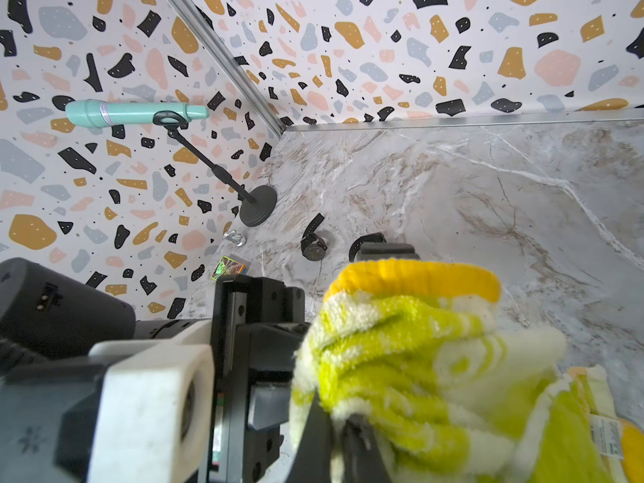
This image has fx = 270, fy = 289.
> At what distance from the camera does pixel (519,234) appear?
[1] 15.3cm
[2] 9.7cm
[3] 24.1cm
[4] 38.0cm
[4]
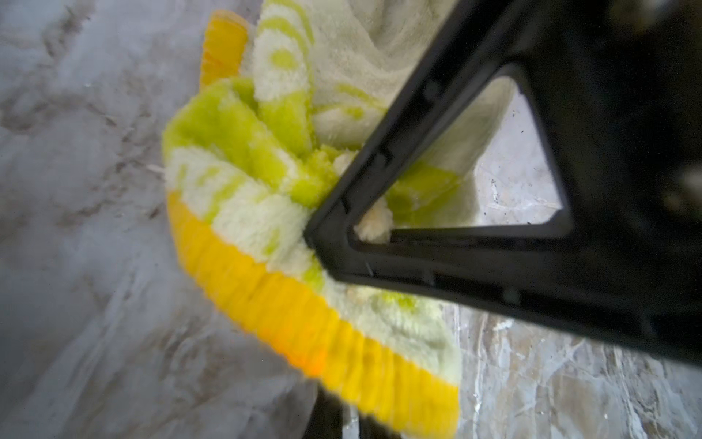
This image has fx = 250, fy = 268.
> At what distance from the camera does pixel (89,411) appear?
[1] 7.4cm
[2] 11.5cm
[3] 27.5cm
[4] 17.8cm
[1]
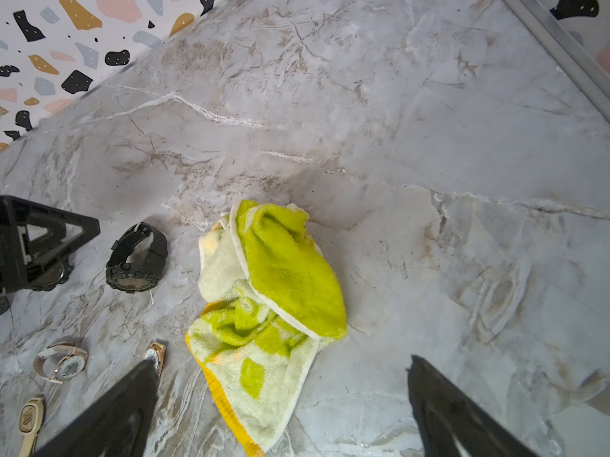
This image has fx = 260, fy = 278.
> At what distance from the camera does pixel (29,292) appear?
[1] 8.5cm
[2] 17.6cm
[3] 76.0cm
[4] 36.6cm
[4]
